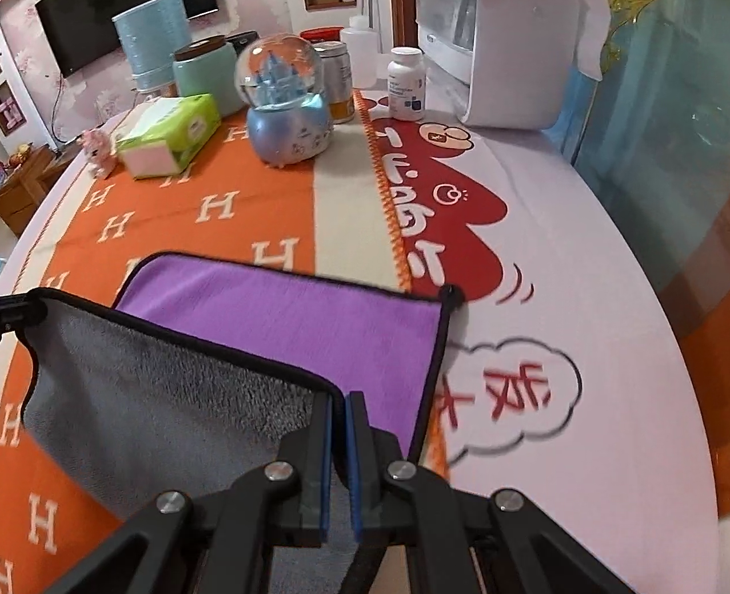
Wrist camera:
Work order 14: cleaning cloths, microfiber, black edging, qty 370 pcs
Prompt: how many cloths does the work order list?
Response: 370 pcs

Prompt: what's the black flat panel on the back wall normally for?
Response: It's for watching shows and videos.

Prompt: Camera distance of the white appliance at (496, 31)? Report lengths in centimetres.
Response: approx. 29.0 centimetres

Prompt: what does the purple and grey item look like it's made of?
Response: soft fabric, like a towel

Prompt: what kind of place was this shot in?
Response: a room in a home

